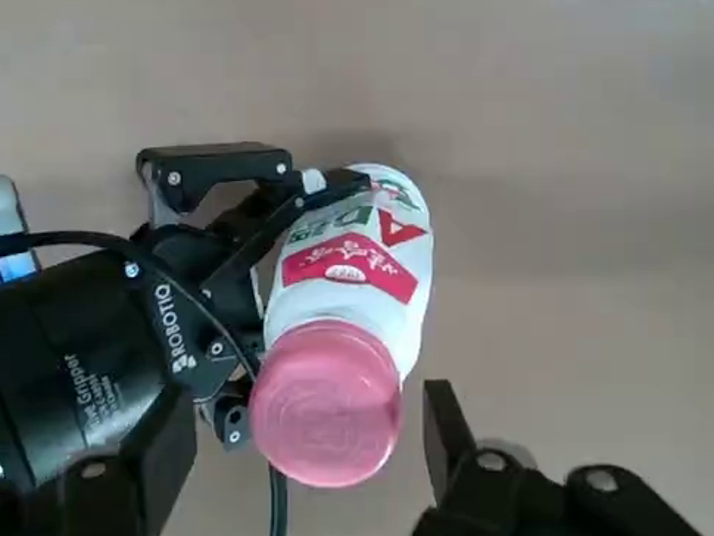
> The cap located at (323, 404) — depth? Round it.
0.15m
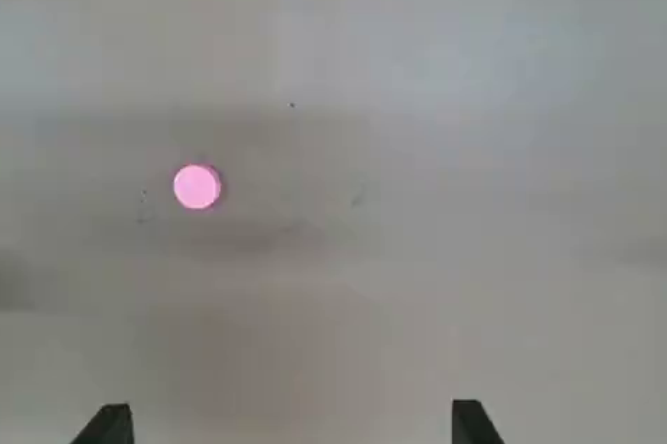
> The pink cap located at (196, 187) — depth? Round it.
0.47m
